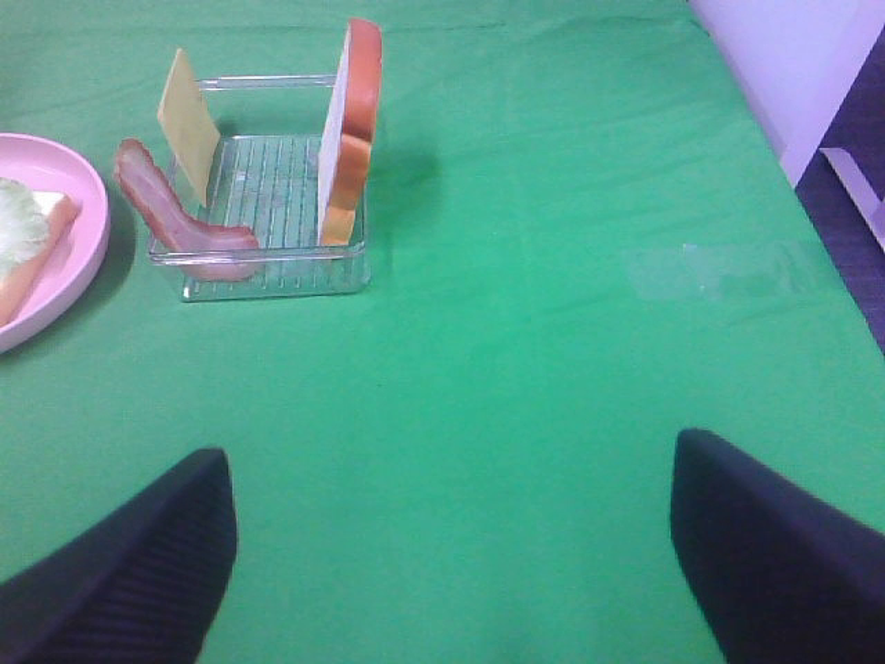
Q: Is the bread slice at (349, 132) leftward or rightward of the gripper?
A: left
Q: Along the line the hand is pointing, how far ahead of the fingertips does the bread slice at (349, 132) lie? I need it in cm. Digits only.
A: 31.1
